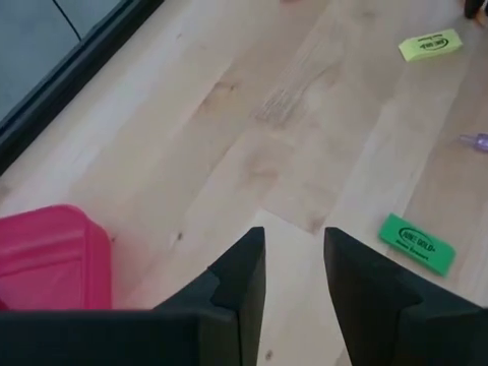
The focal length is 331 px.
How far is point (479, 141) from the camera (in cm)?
24.4
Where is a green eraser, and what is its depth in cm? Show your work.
Pixel: (416, 242)
Opposite edges: (410, 257), (424, 231)
Apparent span = sqrt((424 - 410)**2 + (257 - 231)**2) = 30 px
True span ~ 2.0 cm
Depth = focal length * true span / apparent span = 331 * 2.0 / 30 = 22.1 cm
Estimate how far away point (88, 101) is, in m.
0.300
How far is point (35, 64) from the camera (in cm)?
151.6
